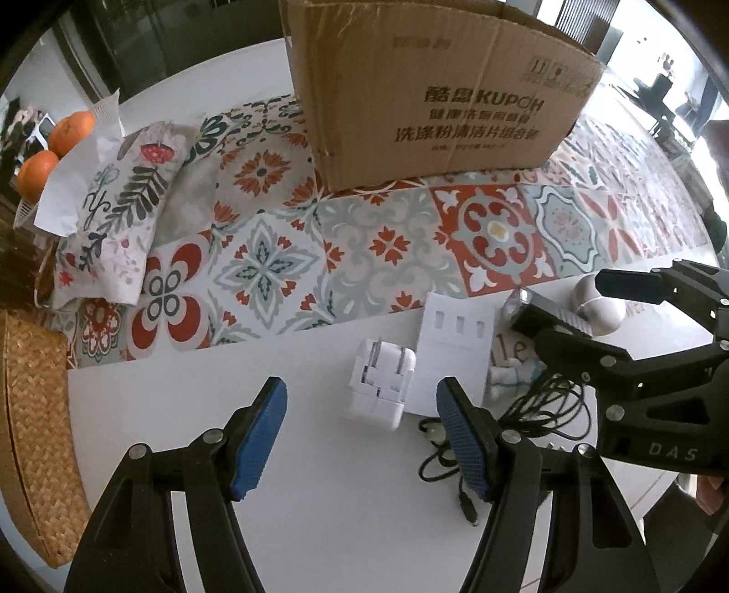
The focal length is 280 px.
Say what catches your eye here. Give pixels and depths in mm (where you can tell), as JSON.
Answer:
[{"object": "open cardboard box", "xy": [433, 91], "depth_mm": 124}, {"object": "floral tissue pouch", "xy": [114, 214]}, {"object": "white plug adapter", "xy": [381, 390], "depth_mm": 127}, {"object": "woven basket", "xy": [32, 434]}, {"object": "flat white box", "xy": [454, 351], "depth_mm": 160}, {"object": "patterned runner", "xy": [387, 241], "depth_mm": 198}]

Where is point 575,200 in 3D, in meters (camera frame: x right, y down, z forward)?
(0.230, -0.118, 0.218)

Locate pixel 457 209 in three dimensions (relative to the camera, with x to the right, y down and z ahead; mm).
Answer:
(78, -82, 207)

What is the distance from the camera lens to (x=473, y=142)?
0.577 ft

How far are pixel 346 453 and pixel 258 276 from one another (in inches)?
5.29

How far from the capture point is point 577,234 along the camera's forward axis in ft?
0.675

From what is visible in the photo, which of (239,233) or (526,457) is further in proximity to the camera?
(239,233)

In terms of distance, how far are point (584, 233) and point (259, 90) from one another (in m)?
0.420

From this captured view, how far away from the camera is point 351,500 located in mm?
149

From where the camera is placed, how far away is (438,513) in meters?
0.145

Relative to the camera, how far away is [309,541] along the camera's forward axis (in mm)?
139

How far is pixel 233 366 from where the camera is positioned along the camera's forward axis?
0.173 meters

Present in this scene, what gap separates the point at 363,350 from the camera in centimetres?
13.6

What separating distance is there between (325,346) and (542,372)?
14.0cm

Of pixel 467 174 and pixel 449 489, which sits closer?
pixel 449 489

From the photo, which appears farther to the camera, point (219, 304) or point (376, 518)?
point (219, 304)

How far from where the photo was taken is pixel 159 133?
0.582ft

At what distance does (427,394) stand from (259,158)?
0.244 m
